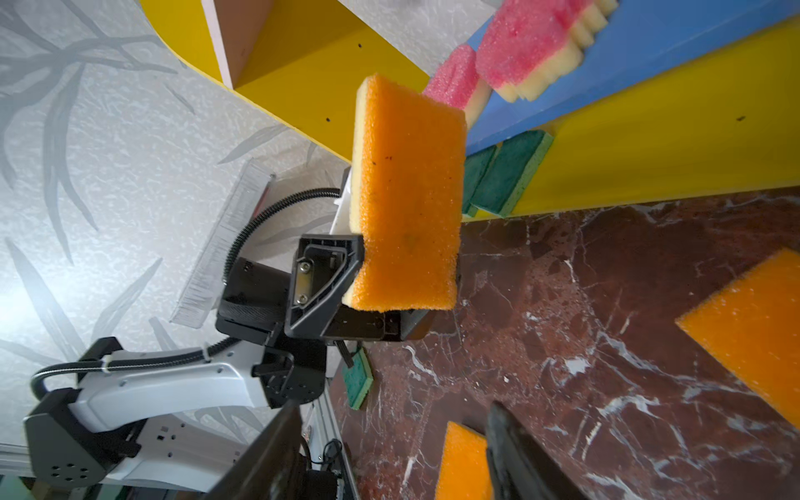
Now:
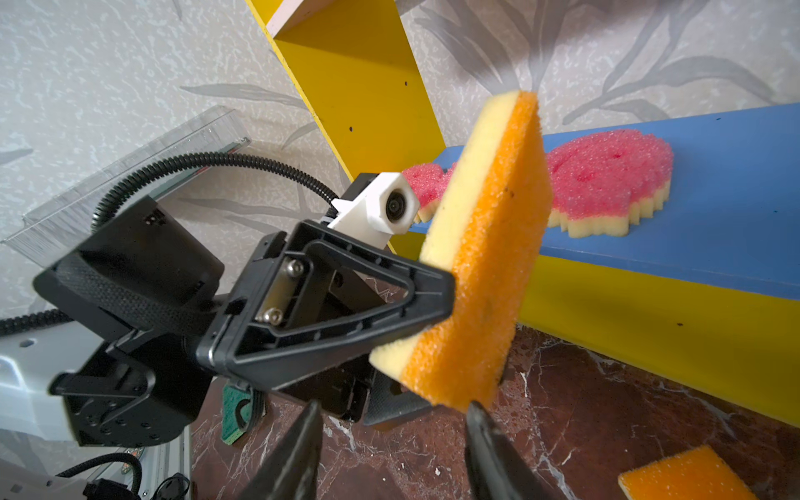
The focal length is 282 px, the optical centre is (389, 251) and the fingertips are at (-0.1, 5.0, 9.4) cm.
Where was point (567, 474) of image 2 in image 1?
[627, 340]
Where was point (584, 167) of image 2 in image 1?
[516, 17]
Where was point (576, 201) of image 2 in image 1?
[508, 63]
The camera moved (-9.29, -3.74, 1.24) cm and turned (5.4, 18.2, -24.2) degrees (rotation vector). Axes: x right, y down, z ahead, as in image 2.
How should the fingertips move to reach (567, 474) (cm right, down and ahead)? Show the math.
Same point in image 1: (627, 340)
Lens distortion: small
Without the rotation = (627, 340) rotated by (-5.4, -18.2, 24.2) degrees = (460, 416)
Shift in x = 460 − 567 = -107 px
Pixels from centre = 460 − 389 = 71 px
Depth = (focal length × move right − pixels from centre × move ahead) / shift = (282 × (-9.29) − 71 × 1.24) / (-107) = (-2619.78 − 88.04) / (-107) = -2707.82 / (-107) = 25.3 cm
Right of the camera ≈ 16.1 cm
Down from the camera ≈ 18.8 cm
Offset = (right, down, depth) − fingertips = (16.1, 18.8, 25.3) − (-0.1, 5.0, 9.4) = (16.2, 13.8, 15.9) cm
Would the fingertips close on that exact spot? no
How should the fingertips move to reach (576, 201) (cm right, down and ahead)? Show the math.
Same point in image 1: (508, 63)
Lens distortion: small
Without the rotation = (508, 63) rotated by (-5.4, -18.2, 24.2) degrees = (462, 153)
Shift in x = 462 − 576 = -114 px
Pixels from centre = 462 − 389 = 73 px
Depth = (focal length × move right − pixels from centre × move ahead) / shift = (282 × (-9.29) − 73 × 1.24) / (-114) = (-2619.78 − 90.52) / (-114) = -2710.3 / (-114) = 23.8 cm
Right of the camera ≈ 15.9 cm
Down from the camera ≈ -4.0 cm
Offset = (right, down, depth) − fingertips = (15.9, -4.0, 23.8) − (-0.1, 5.0, 9.4) = (16.0, -9.0, 14.4) cm
Would the fingertips close on that exact spot? no
